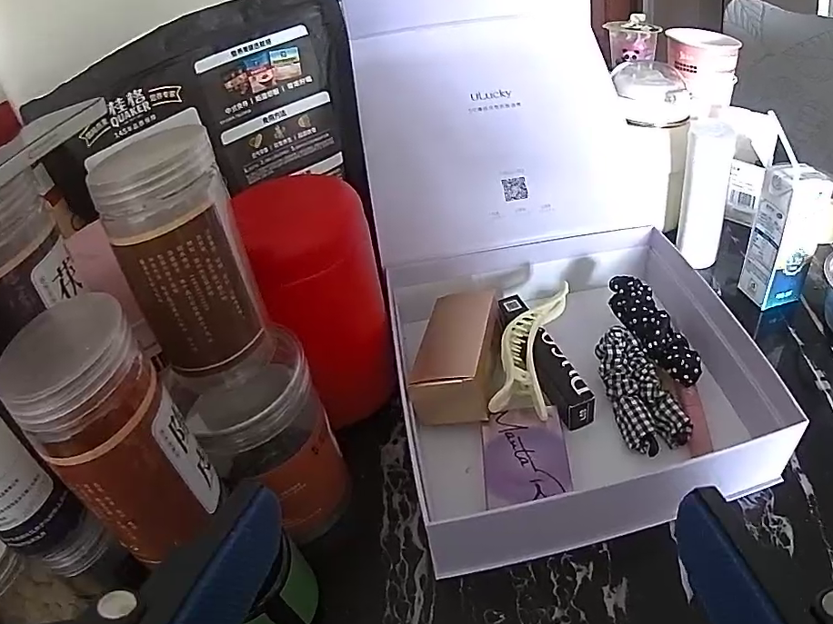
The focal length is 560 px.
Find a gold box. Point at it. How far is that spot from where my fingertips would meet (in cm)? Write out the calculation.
Where the fingertips would meet: at (472, 480), depth ~ 13.1 cm
Gold box: at (453, 356), depth ~ 35.1 cm
Ahead = object depth - fingertip depth = 35.1 - 13.1 = 22.0 cm
Right of the fingertips ~ -1.2 cm
Down from the fingertips ~ -2.1 cm
Distance = sqrt(ahead**2 + right**2 + down**2) = sqrt(22.0**2 + (-1.2)**2 + (-2.1)**2) = 22.1 cm
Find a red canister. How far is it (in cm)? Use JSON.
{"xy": [307, 284], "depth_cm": 29.7}
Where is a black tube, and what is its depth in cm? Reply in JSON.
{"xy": [561, 378], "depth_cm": 35.8}
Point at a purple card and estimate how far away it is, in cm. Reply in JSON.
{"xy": [526, 461], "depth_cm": 32.2}
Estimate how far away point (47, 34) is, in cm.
27.6
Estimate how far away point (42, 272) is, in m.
0.17
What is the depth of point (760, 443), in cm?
27.3
